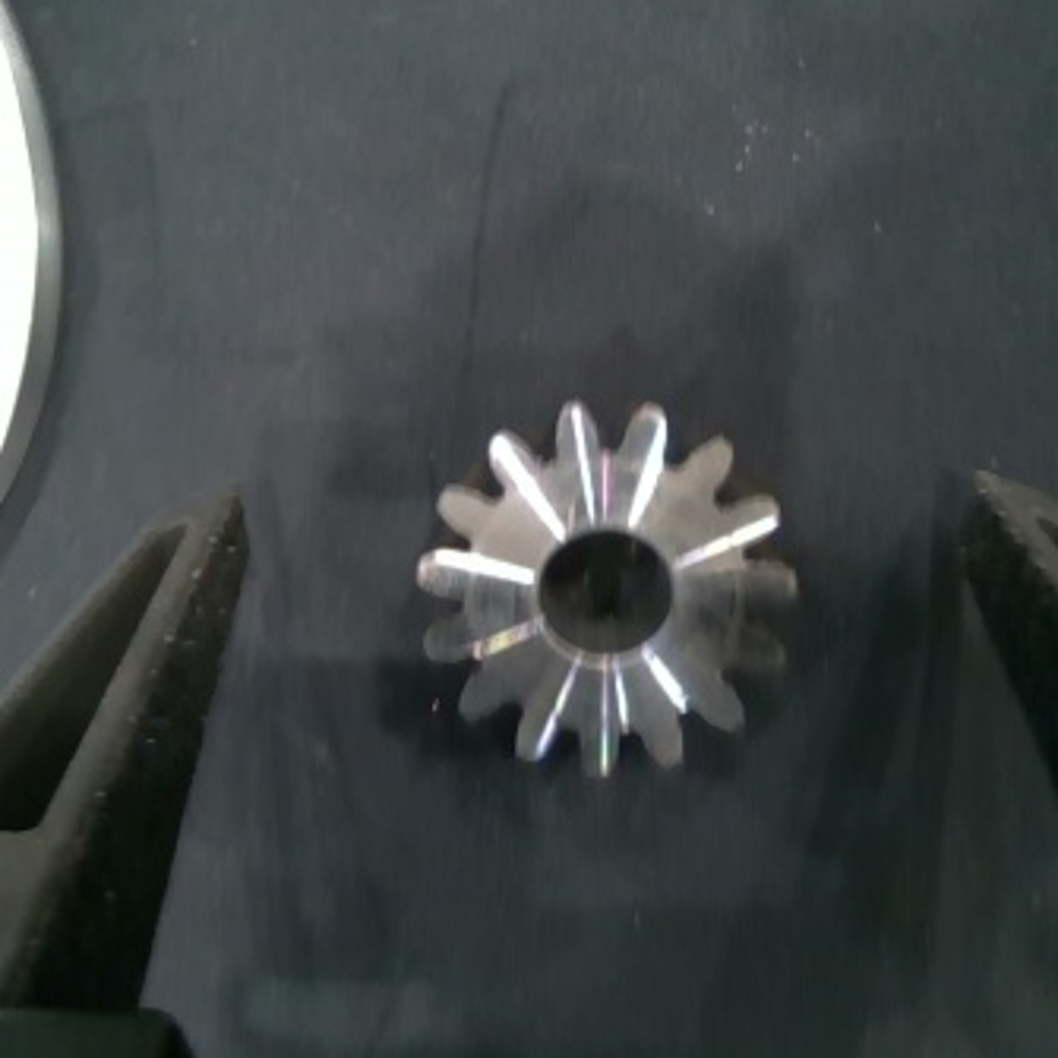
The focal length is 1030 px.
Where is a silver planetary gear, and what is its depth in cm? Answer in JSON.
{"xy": [614, 623], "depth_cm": 12.2}
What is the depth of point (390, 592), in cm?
14.3
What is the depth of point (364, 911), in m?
0.152
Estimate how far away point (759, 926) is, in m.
0.149
